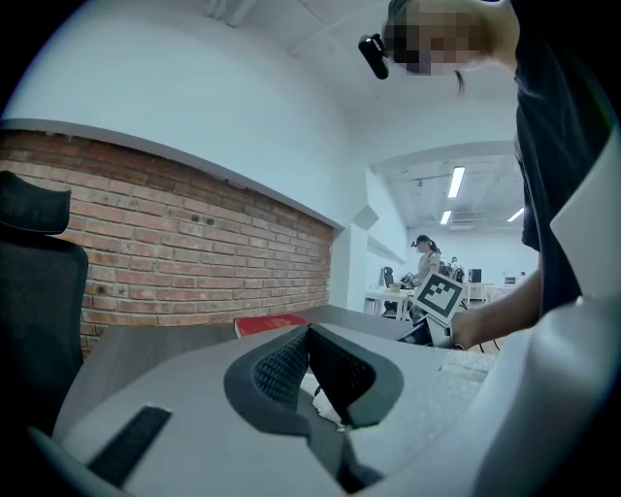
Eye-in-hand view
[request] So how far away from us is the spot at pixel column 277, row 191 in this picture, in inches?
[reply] 30.8in
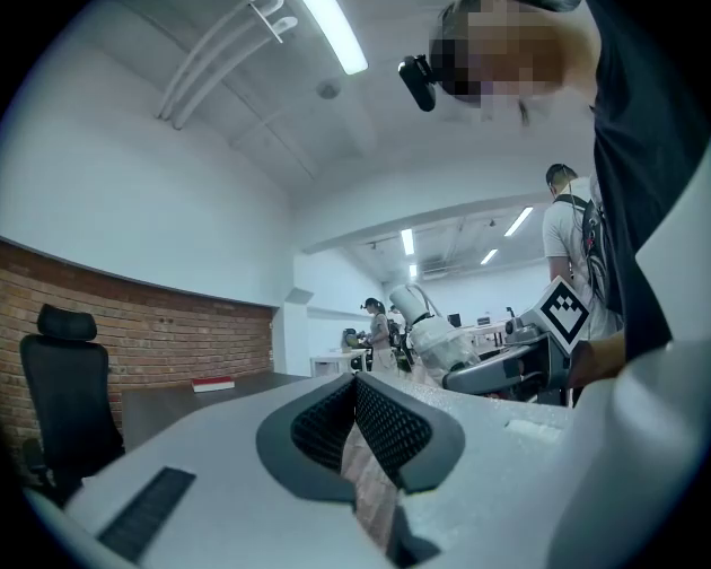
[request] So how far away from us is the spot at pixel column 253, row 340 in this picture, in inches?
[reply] 62.2in
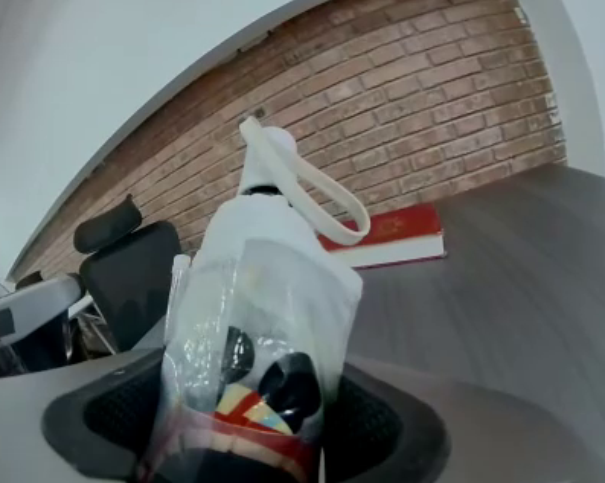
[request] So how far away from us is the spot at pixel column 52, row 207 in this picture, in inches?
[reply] 36.3in
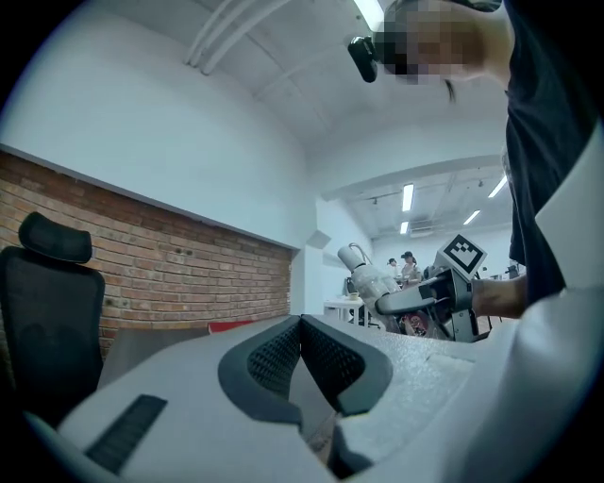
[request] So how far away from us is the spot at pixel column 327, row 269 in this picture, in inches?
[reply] 96.3in
